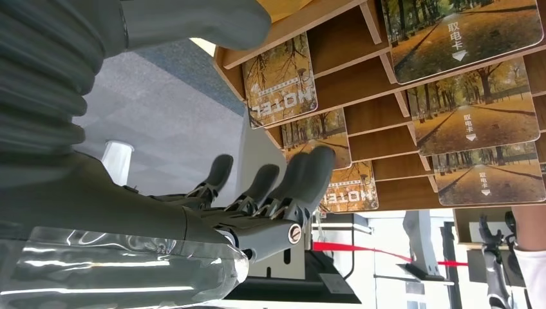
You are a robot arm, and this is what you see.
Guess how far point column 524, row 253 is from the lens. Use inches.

Approx. 26.3 inches

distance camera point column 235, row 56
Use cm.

Approx. 18.1 centimeters

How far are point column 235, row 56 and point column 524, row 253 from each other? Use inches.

Approx. 32.9 inches

